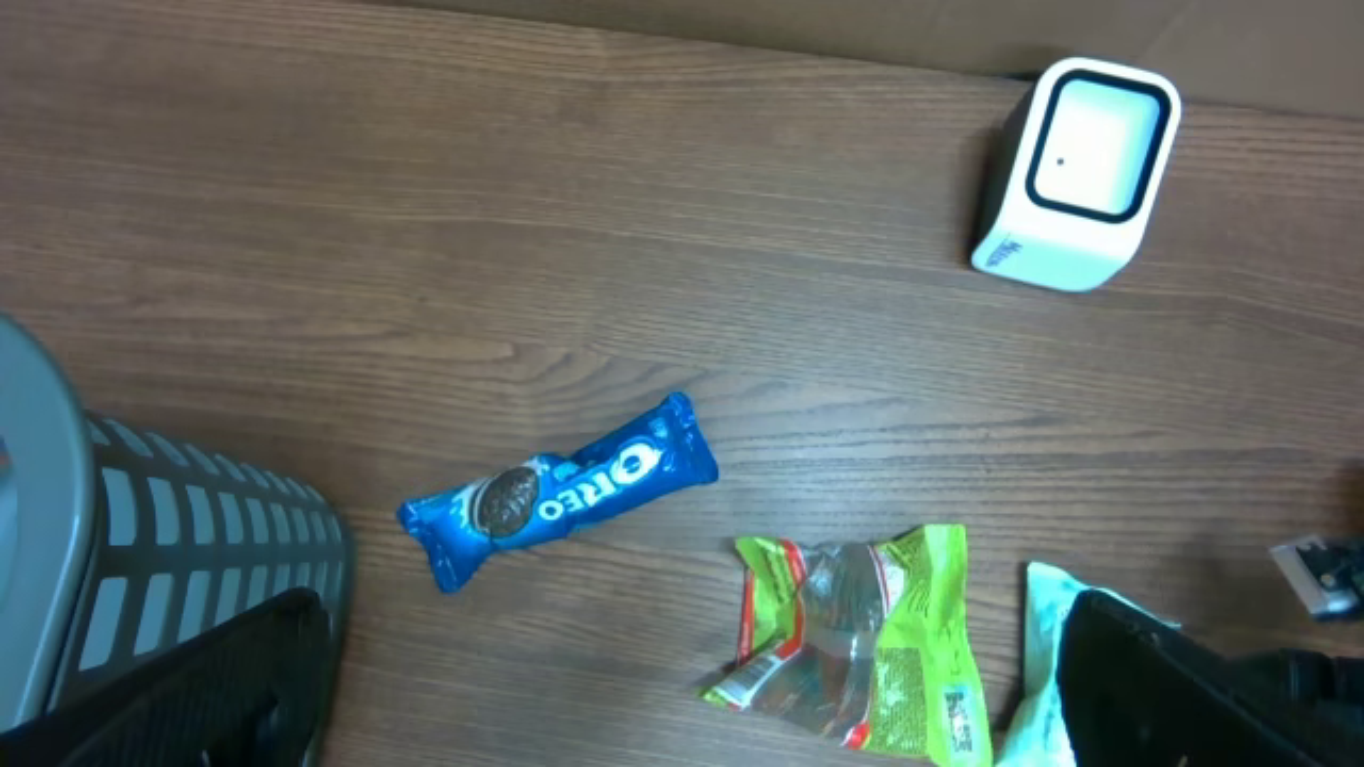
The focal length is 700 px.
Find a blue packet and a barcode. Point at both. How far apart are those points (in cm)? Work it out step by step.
Blue packet: at (518, 510), depth ≈ 42.1 cm
Barcode: at (740, 684), depth ≈ 39.5 cm
Offset in the image plane ≈ 16.3 cm
Depth offset = 42.1 - 39.5 = 2.6 cm
Distance = √(offset in the image plane² + depth offset²) = √(16.3² + 2.6²) = 16.5 cm
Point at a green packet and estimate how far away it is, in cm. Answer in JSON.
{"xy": [855, 667], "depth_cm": 38.0}
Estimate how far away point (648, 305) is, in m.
0.482
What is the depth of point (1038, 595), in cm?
43.8
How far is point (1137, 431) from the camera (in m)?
0.466
